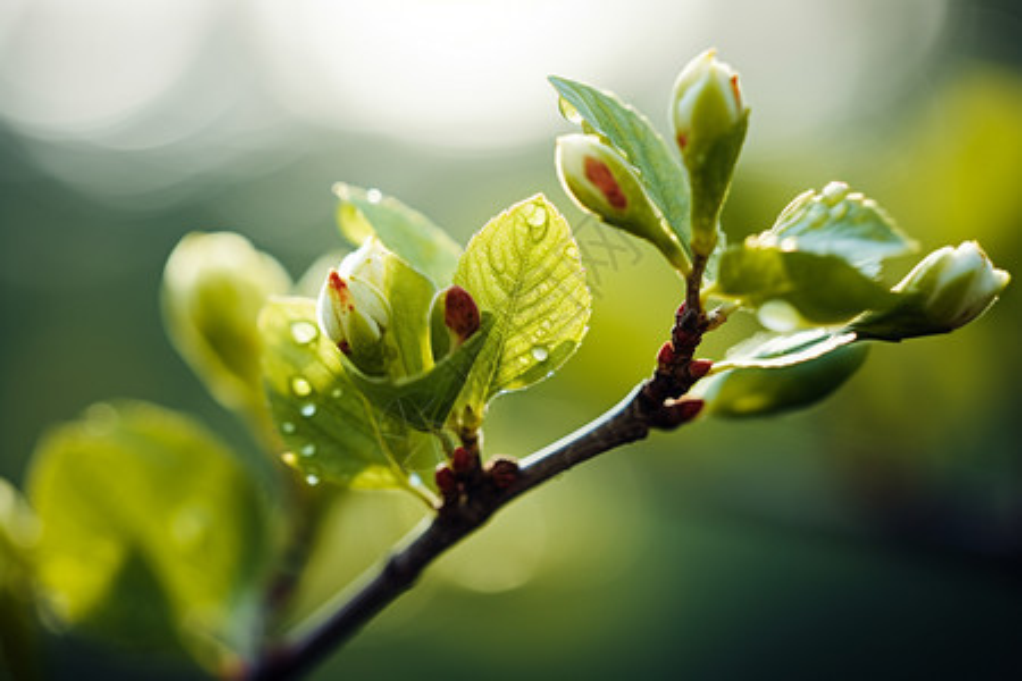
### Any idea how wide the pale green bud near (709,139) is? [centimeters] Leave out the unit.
0.6

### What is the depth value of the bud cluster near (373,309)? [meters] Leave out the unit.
0.122

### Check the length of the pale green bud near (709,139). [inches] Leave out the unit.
0.7

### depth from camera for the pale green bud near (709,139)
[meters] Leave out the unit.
0.114

